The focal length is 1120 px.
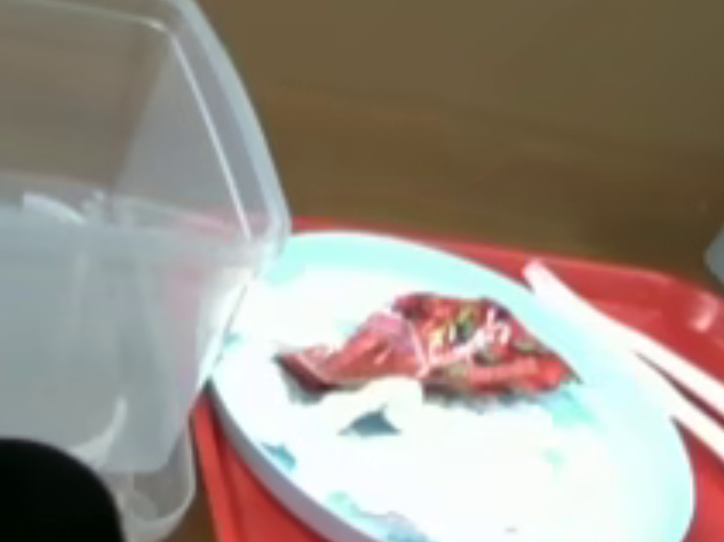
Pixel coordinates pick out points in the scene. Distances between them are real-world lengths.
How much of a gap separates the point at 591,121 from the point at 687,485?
1.245 ft

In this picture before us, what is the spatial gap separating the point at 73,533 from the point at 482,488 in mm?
141

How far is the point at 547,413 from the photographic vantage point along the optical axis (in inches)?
17.16

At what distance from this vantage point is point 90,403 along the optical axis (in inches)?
12.31

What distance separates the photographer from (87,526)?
289 millimetres

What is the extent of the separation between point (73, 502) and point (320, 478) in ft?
0.285

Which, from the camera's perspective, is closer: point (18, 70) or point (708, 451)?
point (18, 70)

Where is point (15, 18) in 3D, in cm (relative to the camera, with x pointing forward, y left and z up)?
(40.8, 13.3, 9.6)

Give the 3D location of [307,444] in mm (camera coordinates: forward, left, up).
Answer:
(361, 19, -54)

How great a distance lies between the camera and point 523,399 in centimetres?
43.2

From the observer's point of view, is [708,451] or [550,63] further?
[550,63]

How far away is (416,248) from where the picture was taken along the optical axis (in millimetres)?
490

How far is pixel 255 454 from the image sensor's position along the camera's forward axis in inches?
13.93

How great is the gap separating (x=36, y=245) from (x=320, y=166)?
324 millimetres

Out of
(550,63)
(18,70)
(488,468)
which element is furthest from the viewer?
(550,63)

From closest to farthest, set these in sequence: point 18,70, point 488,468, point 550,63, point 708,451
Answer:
1. point 488,468
2. point 18,70
3. point 708,451
4. point 550,63

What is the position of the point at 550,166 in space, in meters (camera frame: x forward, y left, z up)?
(0.687, -0.111, 0.064)

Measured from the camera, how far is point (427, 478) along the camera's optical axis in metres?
0.367

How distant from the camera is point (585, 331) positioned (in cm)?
49.5

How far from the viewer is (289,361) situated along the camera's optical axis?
1.260 ft

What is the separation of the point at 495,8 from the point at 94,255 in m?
0.454

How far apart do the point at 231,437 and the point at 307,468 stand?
0.026 metres

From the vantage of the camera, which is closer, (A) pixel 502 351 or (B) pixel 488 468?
(B) pixel 488 468
